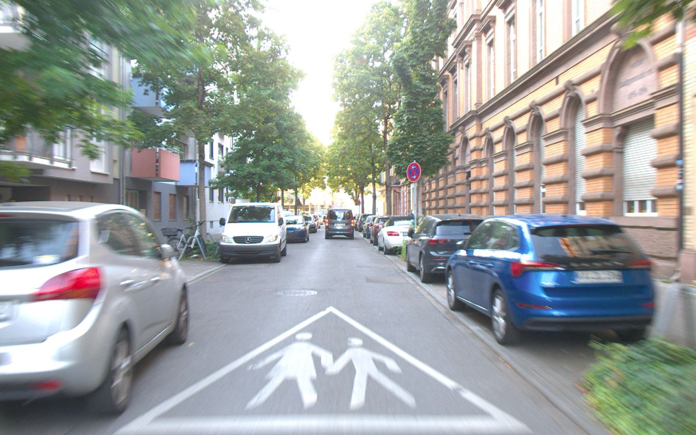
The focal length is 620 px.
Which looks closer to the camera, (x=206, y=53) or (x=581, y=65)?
(x=206, y=53)

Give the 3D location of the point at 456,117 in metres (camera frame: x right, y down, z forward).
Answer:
(6.23, -5.47, 35.38)

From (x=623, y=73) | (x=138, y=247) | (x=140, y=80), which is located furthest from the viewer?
(x=140, y=80)

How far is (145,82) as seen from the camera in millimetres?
20510

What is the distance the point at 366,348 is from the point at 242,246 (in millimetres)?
12522

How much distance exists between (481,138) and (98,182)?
654 inches

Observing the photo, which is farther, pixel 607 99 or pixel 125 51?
pixel 607 99

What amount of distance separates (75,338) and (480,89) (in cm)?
2628

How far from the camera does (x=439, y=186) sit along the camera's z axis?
39907mm

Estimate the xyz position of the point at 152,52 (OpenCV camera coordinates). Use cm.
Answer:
(-192, -155, 610)

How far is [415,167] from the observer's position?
19.7 metres

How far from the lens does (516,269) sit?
6949 millimetres

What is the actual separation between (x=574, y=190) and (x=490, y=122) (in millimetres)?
9323

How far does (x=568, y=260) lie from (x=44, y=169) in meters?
14.3

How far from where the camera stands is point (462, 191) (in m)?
32.1

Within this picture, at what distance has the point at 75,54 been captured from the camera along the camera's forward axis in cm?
661

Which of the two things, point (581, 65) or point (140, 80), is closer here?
point (581, 65)

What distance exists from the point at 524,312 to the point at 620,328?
163 centimetres

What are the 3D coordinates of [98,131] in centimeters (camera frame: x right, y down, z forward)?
(-363, -120, 906)

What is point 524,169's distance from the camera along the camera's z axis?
21.8 metres

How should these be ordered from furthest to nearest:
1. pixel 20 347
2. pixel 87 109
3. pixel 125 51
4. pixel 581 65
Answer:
pixel 581 65, pixel 87 109, pixel 125 51, pixel 20 347

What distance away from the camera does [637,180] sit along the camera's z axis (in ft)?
48.0

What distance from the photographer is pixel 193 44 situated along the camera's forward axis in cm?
675
